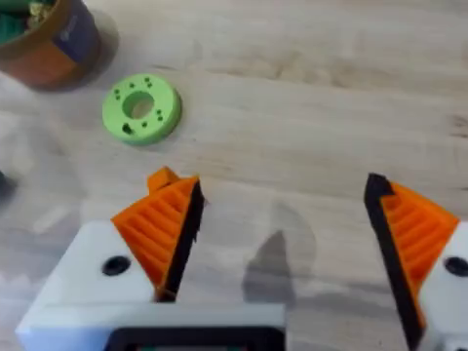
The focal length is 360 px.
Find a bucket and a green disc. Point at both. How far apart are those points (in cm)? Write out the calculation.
Bucket: pixel (50, 57), depth ≈ 39.6 cm
Green disc: pixel (142, 91), depth ≈ 42.1 cm
Difference across the image ≈ 9.9 cm
Depth difference = 42.1 − 39.6 = 2.5 cm
Total distance = √(difference across the image² + depth difference²) = √(9.9² + 2.5²) = 10.2 cm
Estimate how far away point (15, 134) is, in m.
0.437
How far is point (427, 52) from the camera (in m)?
0.431
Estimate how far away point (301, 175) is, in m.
0.392
